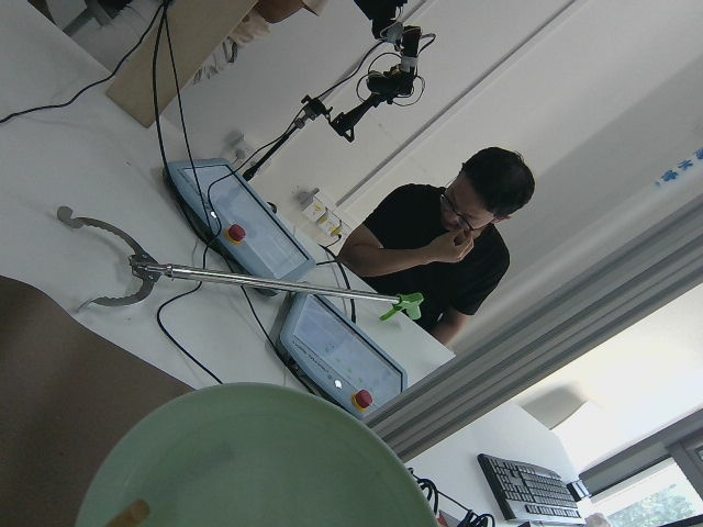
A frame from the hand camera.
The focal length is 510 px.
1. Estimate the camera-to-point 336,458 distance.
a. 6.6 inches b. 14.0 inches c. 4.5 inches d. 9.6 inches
d
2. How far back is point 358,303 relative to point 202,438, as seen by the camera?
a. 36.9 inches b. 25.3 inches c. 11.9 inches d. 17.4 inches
a
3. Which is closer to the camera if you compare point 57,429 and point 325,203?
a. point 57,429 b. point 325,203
a
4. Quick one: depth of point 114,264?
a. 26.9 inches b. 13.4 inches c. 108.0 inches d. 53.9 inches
a
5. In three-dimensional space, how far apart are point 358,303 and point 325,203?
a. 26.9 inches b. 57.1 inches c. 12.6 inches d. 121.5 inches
b
